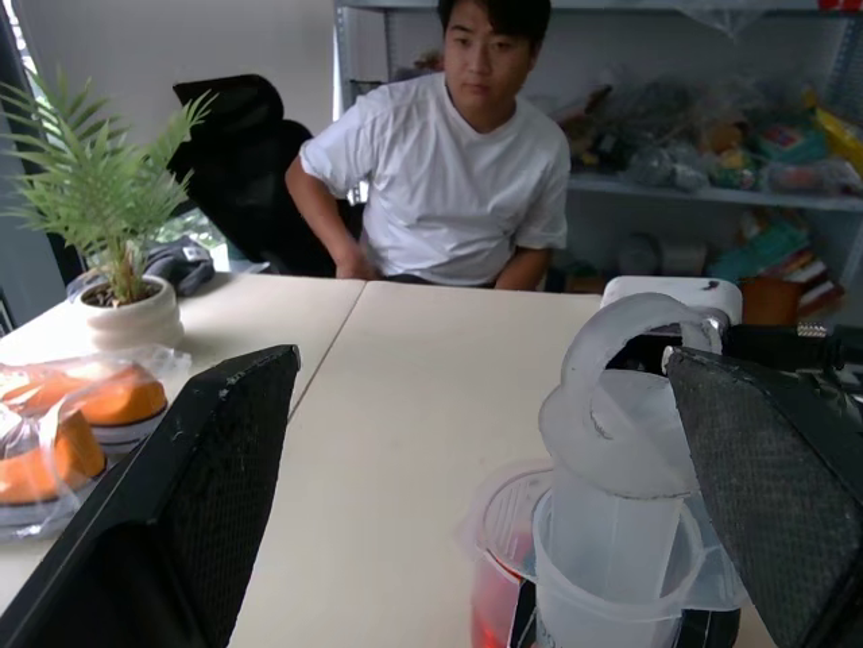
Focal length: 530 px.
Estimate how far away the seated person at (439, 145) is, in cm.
96.2
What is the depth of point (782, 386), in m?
0.074
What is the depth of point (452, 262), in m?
1.003
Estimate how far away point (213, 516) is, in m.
0.066
